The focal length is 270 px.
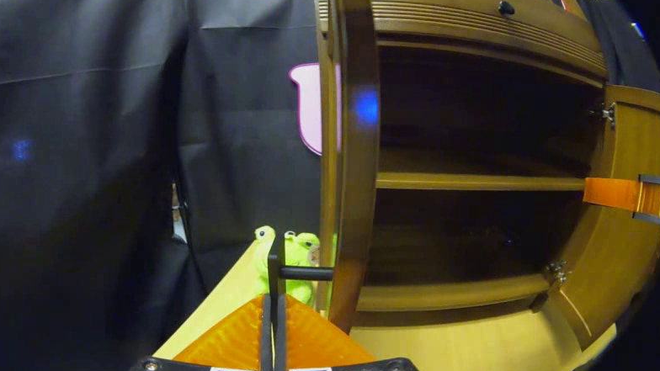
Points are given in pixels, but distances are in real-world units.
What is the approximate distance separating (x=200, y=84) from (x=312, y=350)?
63.1 centimetres

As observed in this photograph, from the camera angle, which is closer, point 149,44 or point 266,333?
point 266,333

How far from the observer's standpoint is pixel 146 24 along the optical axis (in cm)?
39.2

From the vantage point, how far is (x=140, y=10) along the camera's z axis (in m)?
0.373

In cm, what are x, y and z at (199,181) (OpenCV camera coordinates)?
(-29.5, -0.9, 56.2)

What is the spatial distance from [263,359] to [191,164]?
567 mm

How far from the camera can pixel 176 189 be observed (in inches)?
22.45

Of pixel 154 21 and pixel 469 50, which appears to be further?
pixel 154 21

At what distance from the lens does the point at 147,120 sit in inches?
18.27

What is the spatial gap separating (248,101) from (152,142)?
24.7 cm

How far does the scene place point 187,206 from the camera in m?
0.572

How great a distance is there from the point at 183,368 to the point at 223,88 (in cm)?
64.4

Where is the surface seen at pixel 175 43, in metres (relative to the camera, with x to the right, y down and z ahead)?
(-0.337, -0.374, 0.460)

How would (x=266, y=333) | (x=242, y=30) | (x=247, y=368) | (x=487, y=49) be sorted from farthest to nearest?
(x=242, y=30) > (x=487, y=49) > (x=266, y=333) > (x=247, y=368)

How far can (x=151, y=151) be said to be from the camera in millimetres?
492

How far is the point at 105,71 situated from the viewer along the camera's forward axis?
1.196 ft

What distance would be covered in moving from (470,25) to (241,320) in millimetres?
210

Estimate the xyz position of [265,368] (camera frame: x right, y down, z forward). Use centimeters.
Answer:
(-1.7, 6.9, 6.7)

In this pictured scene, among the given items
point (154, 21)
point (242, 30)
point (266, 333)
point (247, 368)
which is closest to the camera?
point (247, 368)

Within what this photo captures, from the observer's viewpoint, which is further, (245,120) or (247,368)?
(245,120)

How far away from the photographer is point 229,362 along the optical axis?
6.9 centimetres

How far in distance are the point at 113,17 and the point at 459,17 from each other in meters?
0.667

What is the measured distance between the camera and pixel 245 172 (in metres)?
0.618
